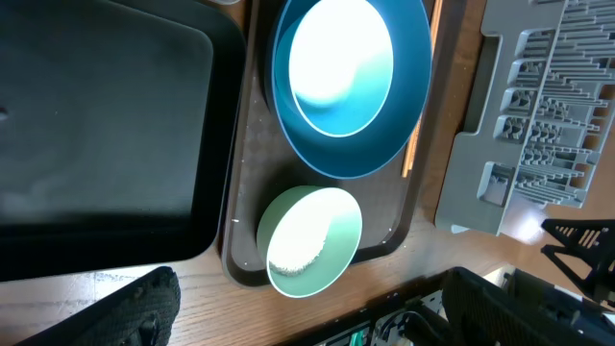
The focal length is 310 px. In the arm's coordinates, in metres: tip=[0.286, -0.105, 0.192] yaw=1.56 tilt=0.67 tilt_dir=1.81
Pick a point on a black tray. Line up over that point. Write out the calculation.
Black tray: pixel (94, 53)
Spot straight below the gripper: (155, 154)
Gap right in the image ≈ -0.029 m
Gap up in the image ≈ 0.075 m
Image right, in the arm's axes = (cos(yaw), sin(yaw)) = (cos(1.56), sin(1.56)) = (0.011, 1.000)
Image up, in the arm's axes = (-sin(yaw), cos(yaw)) = (-1.000, 0.011)
Move = gap right * image right + gap up * image up = -0.029 * (0.011, 1.000) + 0.075 * (-1.000, 0.011) = (-0.075, -0.028) m
Goal = tip + move = (0.286, -0.105) + (-0.075, -0.028) = (0.211, -0.133) m
Distance to move = sqrt((-0.075)^2 + (-0.028)^2) = 0.080 m
Lined up to begin with (within 0.02 m)? 0.080 >= 0.02, so no
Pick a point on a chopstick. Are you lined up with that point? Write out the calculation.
Chopstick: pixel (408, 162)
Spot straight below the gripper: (155, 154)
Gap right in the image ≈ 0.323 m
Gap up in the image ≈ -0.057 m
Image right, in the arm's axes = (cos(yaw), sin(yaw)) = (cos(1.56), sin(1.56)) = (0.011, 1.000)
Image up, in the arm's axes = (-sin(yaw), cos(yaw)) = (-1.000, 0.011)
Move = gap right * image right + gap up * image up = 0.323 * (0.011, 1.000) + (-0.057) * (-1.000, 0.011) = (0.061, 0.322) m
Goal = tip + move = (0.286, -0.105) + (0.061, 0.322) = (0.347, 0.217) m
Distance to move = sqrt(0.061^2 + 0.322^2) = 0.328 m
Lined up (within 0.02 m)? 0.328 >= 0.02, so no
